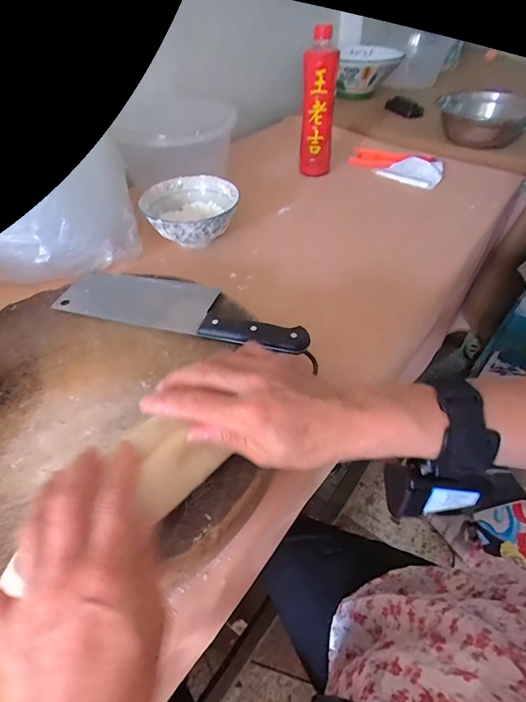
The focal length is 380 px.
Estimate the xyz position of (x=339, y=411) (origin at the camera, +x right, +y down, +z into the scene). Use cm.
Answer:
(5.2, 4.2, 26.0)

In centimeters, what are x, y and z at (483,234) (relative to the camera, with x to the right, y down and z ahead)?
(40.6, -21.5, 70.2)

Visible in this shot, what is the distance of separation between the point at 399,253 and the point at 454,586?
0.687 metres

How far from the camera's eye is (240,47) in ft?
2.678

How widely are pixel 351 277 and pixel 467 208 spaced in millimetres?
381

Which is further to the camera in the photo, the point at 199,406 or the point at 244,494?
the point at 244,494

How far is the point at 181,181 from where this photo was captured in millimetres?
622

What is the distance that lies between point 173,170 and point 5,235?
1.171 feet

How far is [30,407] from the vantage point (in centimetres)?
34.4

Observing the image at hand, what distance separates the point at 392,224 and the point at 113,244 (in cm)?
59.4

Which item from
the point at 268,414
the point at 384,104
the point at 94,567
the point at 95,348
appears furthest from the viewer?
the point at 384,104

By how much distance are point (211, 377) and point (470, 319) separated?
882 millimetres

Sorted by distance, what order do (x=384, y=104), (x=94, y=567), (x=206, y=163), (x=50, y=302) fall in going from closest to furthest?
(x=94, y=567) → (x=50, y=302) → (x=206, y=163) → (x=384, y=104)

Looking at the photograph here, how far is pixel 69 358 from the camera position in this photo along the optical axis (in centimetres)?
38.4

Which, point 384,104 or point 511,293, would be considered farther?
point 384,104

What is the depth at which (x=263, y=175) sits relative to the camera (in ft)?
2.587

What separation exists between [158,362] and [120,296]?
0.375 ft

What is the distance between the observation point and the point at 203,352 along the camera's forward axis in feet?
1.260

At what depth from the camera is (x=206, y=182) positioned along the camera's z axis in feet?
2.032

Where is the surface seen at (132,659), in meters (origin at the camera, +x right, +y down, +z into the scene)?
(-0.058, 0.138, 0.171)

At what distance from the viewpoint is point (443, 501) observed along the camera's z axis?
0.285 metres

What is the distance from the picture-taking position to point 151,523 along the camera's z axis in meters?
0.236
